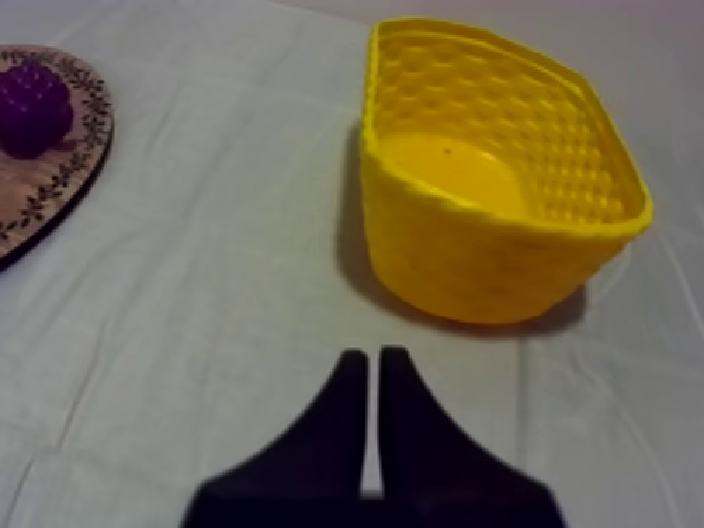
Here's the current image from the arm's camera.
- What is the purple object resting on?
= A round wooden board or plate
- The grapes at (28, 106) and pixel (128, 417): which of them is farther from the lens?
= grapes at (28, 106)
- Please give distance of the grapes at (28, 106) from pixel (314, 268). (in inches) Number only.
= 9.2
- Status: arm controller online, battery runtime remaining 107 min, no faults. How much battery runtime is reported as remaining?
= 107 min
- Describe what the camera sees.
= A yellow basket with a woven texture sits on a surface covered with a pale, wrinkled cloth. At the left edge is part of a round wooden board with a dark leafy border and a bumpy purple object on it. The dark tips of a gripper reach in from the bottom.
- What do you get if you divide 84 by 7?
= Dividing 84 by 7 gives 12.
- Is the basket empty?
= Yes, the basket looks empty.
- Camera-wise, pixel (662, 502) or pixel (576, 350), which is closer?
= pixel (662, 502)
